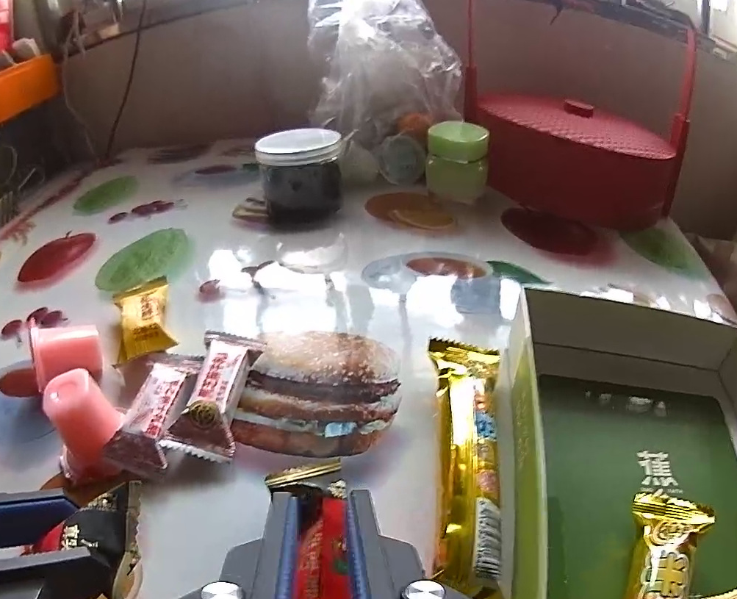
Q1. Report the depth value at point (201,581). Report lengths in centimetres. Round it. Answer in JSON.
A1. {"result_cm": 14}

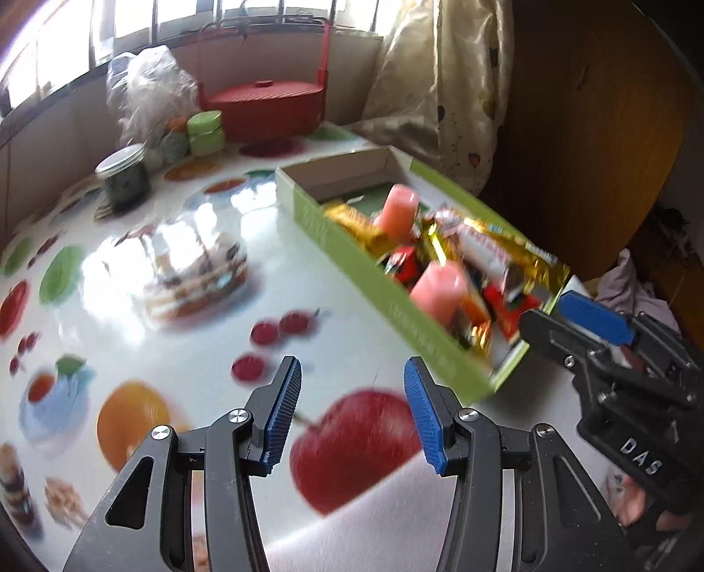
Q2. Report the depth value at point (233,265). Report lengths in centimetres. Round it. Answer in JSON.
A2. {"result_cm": 20}

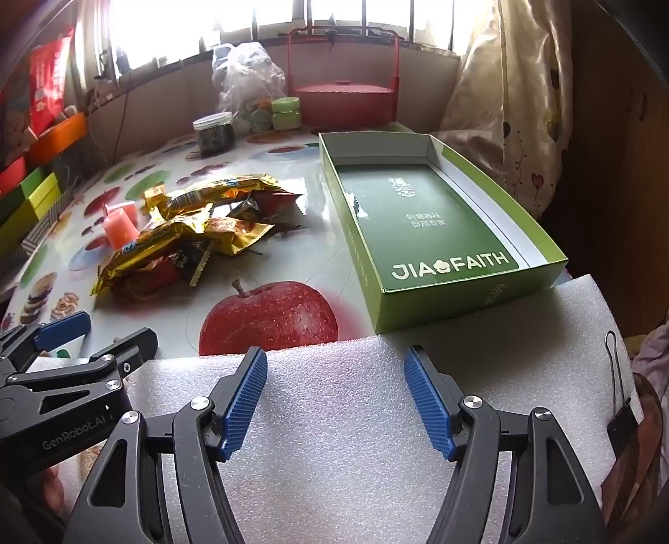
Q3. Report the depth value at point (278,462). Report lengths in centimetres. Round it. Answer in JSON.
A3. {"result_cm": 9}

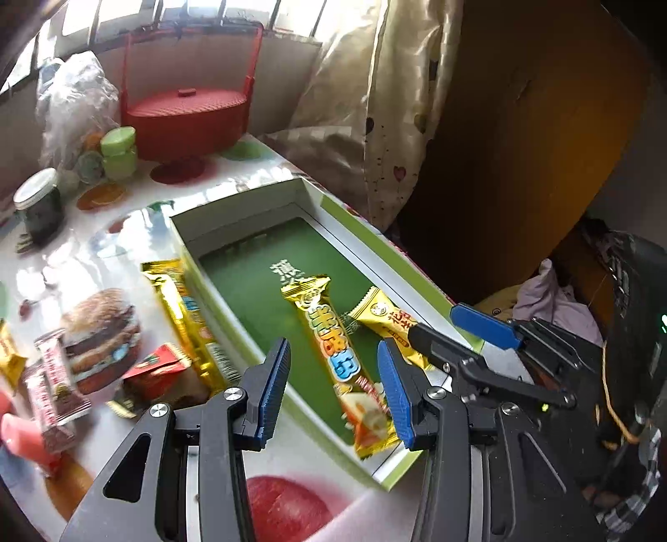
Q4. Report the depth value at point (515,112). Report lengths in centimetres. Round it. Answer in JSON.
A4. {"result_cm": 49}

